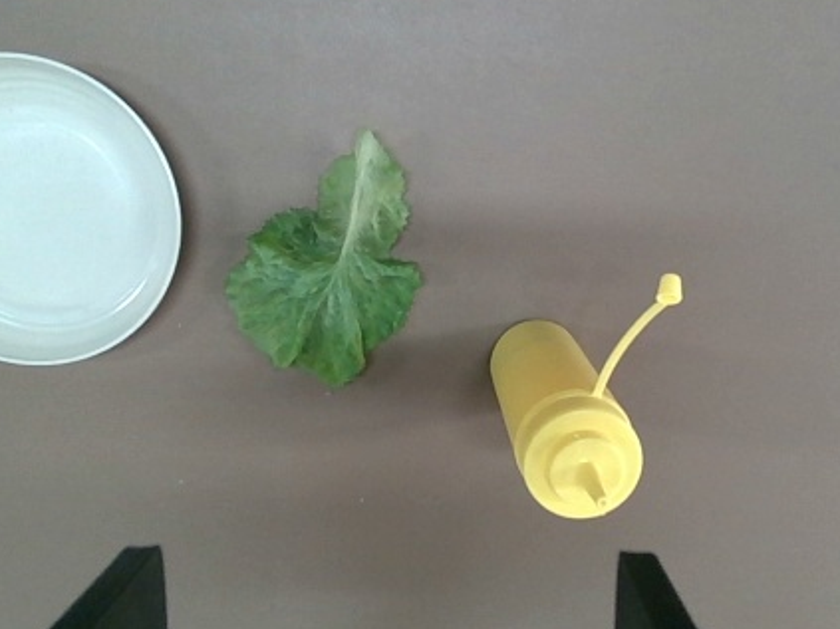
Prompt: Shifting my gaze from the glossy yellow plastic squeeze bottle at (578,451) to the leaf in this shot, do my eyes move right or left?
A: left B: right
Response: A

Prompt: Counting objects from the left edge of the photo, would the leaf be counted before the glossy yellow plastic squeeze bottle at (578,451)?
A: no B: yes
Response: B

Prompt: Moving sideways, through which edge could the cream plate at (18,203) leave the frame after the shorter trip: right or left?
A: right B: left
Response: B

